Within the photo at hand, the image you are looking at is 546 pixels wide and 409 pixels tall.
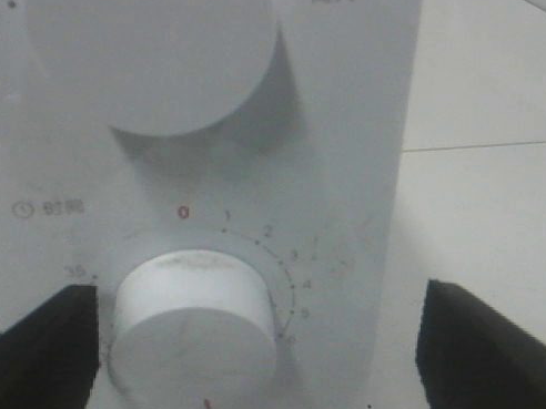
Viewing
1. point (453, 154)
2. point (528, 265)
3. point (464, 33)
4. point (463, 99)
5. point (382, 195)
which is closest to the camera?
point (382, 195)

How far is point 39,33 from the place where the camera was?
0.261 ft

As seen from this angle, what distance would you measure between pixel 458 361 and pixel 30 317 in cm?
7.7

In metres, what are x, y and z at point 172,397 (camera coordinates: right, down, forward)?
(-0.023, 0.044, 0.128)

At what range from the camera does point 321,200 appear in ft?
0.402

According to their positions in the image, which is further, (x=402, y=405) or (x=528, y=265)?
(x=528, y=265)

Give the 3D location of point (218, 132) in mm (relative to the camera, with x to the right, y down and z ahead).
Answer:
(-11, -14, 110)

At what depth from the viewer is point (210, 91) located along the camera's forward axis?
8.7cm

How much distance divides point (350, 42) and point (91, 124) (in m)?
0.052

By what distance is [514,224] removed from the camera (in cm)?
34.8

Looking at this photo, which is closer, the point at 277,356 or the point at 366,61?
the point at 366,61

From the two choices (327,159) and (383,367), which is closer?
(327,159)

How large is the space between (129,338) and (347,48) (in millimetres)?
73

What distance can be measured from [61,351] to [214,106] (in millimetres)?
51

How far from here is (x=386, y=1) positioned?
10.0 centimetres

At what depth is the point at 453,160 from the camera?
41.3 cm

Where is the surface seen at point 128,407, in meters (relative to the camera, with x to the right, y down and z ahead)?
(-0.039, 0.055, 0.153)

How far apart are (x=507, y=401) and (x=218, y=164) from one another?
6.6 centimetres

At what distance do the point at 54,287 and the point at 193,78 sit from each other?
68 millimetres

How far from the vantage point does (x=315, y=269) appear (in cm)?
13.4

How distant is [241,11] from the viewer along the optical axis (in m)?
0.081

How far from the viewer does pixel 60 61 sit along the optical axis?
3.24 inches

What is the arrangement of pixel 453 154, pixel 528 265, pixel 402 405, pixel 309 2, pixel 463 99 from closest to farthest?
pixel 309 2, pixel 402 405, pixel 528 265, pixel 453 154, pixel 463 99
